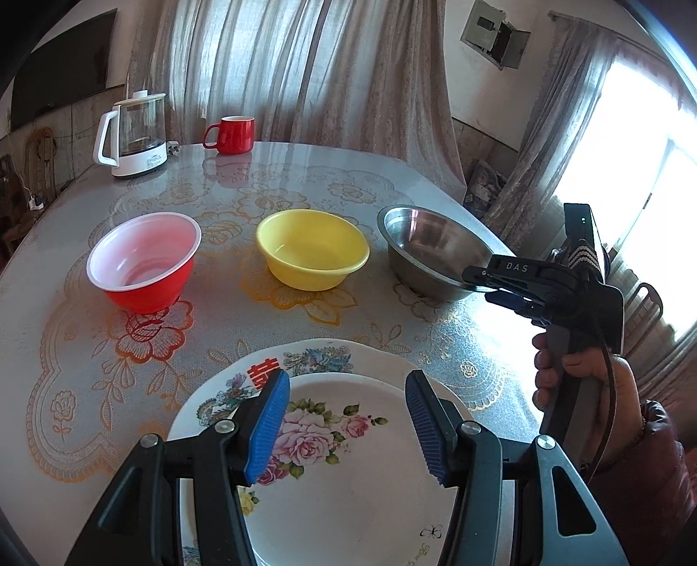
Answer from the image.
Does the spot at 524,150 appear deeper in the image than the spot at 281,436? Return a boolean.

True

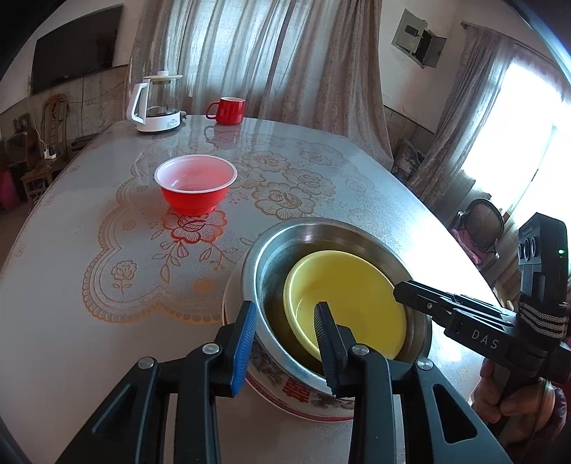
Does the spot at 175,240 appear deeper in the image than the spot at 267,184? Return a boolean.

False

